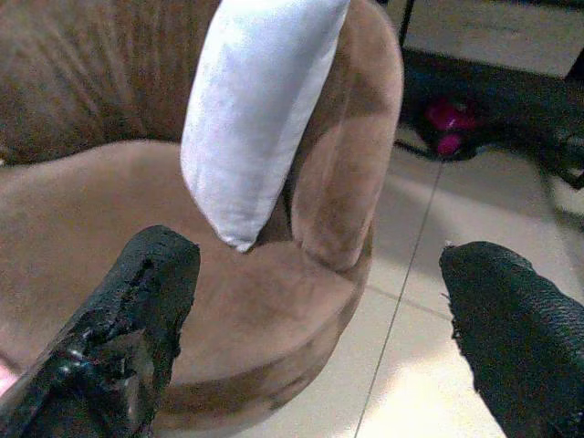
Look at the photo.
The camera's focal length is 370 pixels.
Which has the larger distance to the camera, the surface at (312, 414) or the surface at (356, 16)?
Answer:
surface at (312, 414)
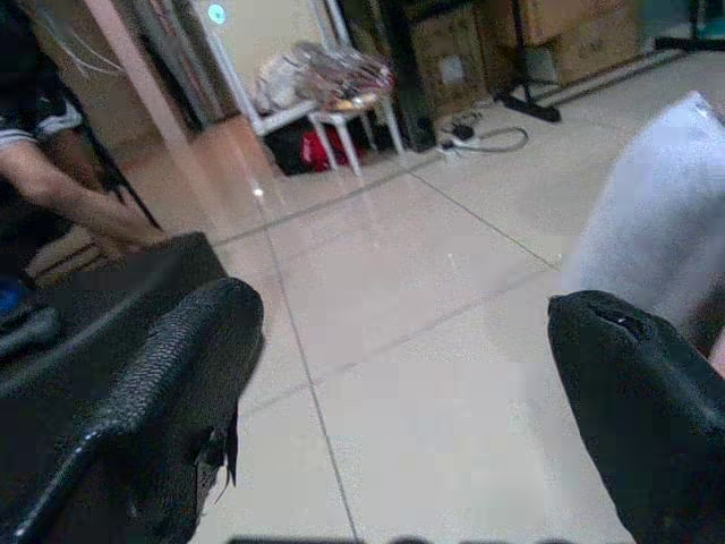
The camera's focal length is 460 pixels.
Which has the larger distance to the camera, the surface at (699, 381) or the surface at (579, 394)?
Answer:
surface at (579, 394)
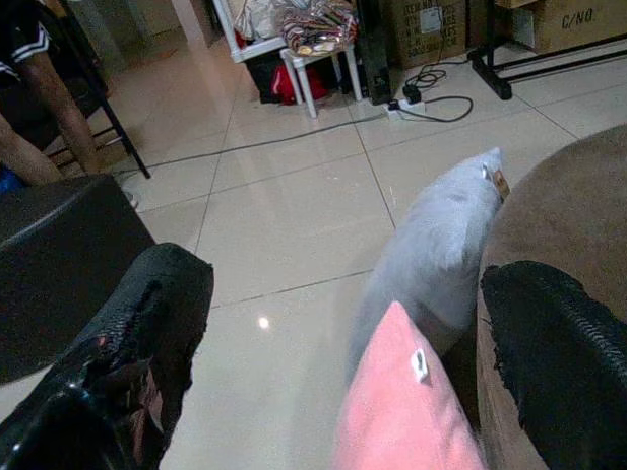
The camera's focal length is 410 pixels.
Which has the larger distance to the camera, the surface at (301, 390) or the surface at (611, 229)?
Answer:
surface at (301, 390)
